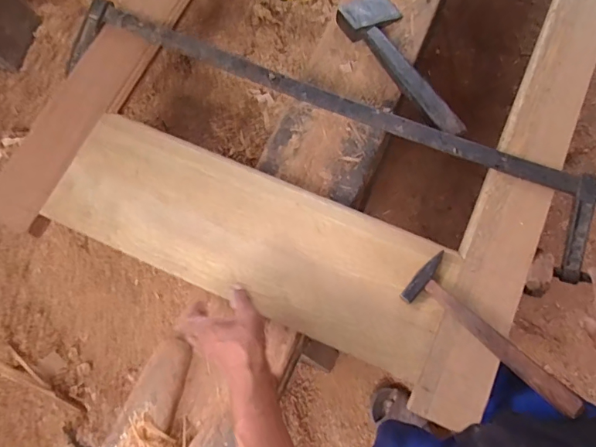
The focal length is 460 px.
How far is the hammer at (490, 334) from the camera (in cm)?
63.1
